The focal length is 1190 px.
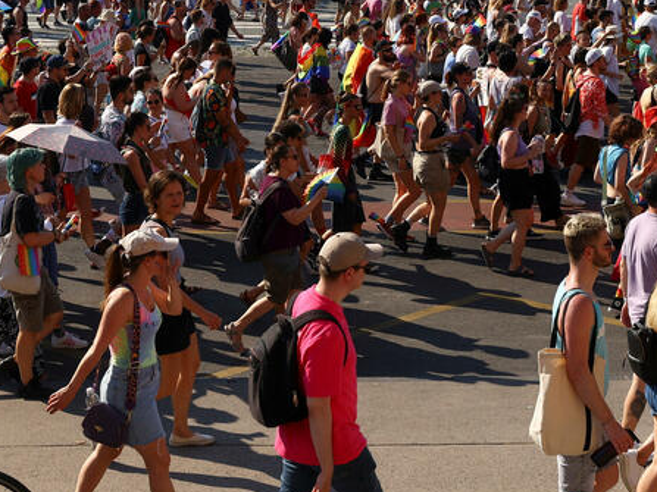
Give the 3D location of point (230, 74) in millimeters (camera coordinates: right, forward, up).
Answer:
(-995, 11905, 1737)

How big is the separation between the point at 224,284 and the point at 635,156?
148 inches

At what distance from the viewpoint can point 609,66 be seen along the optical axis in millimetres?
13123

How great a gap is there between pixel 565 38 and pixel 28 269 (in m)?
8.44

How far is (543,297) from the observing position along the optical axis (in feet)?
33.3

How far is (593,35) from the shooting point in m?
16.5

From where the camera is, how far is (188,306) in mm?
6626

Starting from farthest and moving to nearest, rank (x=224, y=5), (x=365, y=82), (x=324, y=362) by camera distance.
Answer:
(x=224, y=5) > (x=365, y=82) > (x=324, y=362)

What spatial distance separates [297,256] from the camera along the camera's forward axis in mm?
8422

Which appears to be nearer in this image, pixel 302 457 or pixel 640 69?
pixel 302 457

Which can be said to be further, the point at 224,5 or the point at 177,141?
the point at 224,5

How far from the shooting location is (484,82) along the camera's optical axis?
42.3ft

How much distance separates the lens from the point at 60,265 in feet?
36.0

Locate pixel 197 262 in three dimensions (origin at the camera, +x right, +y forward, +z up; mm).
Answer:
(-1218, 11109, -146)

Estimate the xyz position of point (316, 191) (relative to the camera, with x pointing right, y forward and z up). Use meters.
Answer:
(-0.09, 9.18, 0.42)

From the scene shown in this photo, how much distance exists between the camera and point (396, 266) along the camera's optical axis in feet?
36.1

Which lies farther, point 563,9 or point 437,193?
point 563,9

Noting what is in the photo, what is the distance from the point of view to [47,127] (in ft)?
29.1

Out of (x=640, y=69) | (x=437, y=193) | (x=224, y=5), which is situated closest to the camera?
(x=437, y=193)

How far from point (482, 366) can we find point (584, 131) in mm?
4874

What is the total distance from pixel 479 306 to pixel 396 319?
0.78 m

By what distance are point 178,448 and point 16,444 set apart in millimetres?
962

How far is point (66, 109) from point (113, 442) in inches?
205
